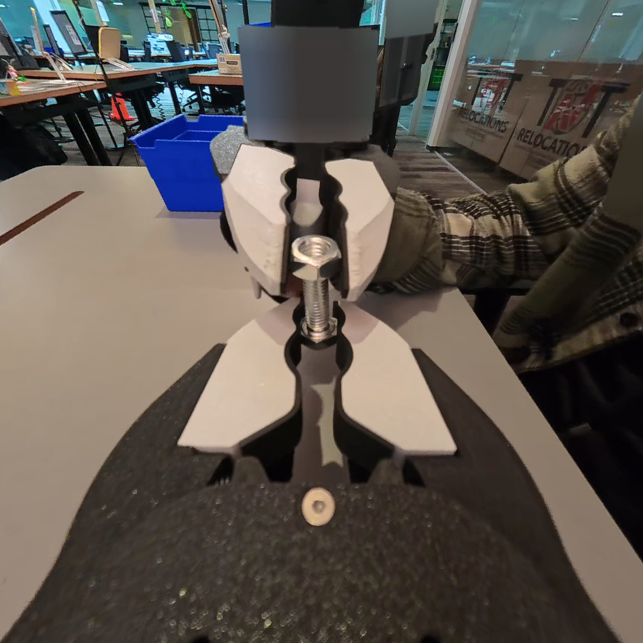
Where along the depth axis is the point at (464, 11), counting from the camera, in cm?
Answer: 288.4 centimeters
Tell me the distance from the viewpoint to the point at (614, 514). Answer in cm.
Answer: 21.5 centimeters
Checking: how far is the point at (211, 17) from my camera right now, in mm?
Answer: 4884 millimeters
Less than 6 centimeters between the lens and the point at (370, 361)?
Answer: No
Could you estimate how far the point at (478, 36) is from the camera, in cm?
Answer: 309.5 centimeters
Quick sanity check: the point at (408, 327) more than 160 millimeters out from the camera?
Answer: Yes
